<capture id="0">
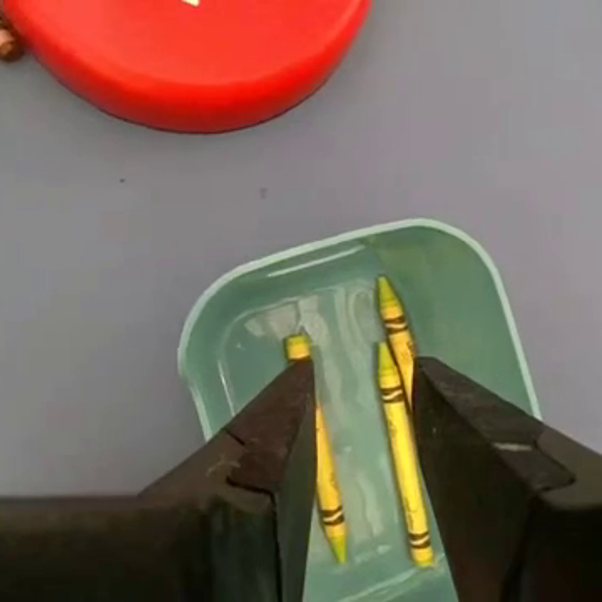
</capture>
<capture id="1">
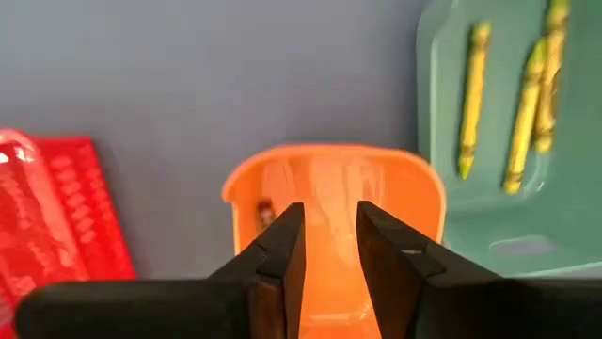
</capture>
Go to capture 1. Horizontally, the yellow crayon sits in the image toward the right.
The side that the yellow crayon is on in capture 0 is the right.
